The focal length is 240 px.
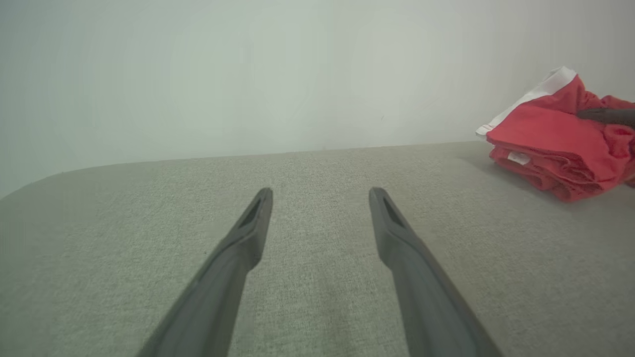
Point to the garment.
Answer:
(550, 144)

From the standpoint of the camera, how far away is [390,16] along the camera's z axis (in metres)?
0.45

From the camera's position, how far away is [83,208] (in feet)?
0.80

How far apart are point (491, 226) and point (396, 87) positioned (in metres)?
0.40

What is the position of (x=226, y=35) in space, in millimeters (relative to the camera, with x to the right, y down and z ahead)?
(-164, -276, 422)

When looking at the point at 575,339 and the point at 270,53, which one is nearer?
the point at 575,339

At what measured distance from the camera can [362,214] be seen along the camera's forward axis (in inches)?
9.18

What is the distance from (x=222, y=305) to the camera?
6.3cm

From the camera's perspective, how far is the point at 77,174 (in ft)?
1.04

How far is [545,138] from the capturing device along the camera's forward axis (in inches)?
10.28

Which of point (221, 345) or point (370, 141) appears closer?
point (221, 345)

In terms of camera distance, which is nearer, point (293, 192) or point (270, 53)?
point (293, 192)

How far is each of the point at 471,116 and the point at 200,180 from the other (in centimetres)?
63.8

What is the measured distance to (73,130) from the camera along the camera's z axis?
44.5 centimetres

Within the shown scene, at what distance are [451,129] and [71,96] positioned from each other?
822 millimetres

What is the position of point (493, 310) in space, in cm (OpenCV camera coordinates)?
(12.0, 8.4, 15.8)

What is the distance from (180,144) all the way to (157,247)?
370mm

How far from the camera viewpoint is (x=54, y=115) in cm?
42.7

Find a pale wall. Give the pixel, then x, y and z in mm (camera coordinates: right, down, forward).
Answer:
(297, 75), at (-40, -228, 477)
